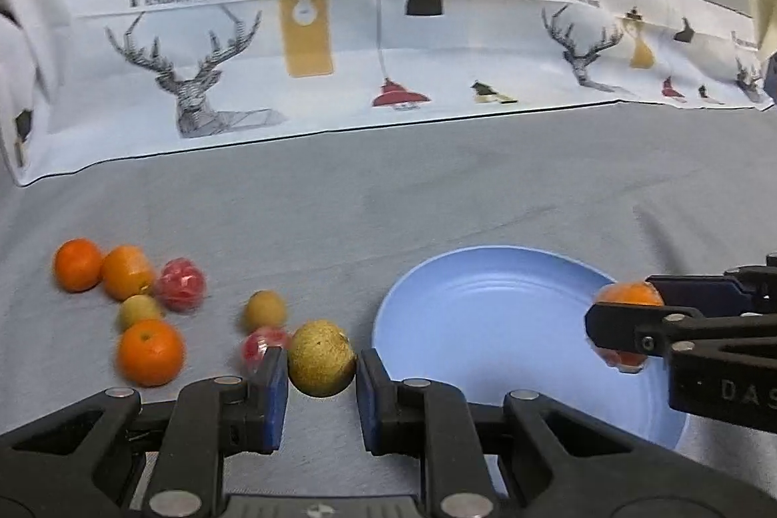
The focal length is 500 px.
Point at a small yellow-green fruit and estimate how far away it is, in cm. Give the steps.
Position in the image: (266, 310)
Opposite edges: (243, 313), (286, 306)
Size in pixels = √((286 − 243)² + (313 − 306)²) = 44 px
True size ≈ 2.6 cm
Depth = focal length × true size ÷ size in pixels = 500 × 2.6 ÷ 44 = 29.5 cm
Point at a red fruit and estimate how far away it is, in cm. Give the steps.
Position in the image: (181, 286)
Opposite edges: (170, 309), (193, 262)
Size in pixels = √((193 − 170)² + (309 − 262)²) = 52 px
True size ≈ 3.4 cm
Depth = focal length × true size ÷ size in pixels = 500 × 3.4 ÷ 52 = 32.7 cm
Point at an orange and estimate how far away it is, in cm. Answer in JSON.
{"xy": [151, 352], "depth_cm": 25.3}
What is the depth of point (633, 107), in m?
0.675
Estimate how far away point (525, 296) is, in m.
0.326
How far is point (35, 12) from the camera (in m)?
0.459
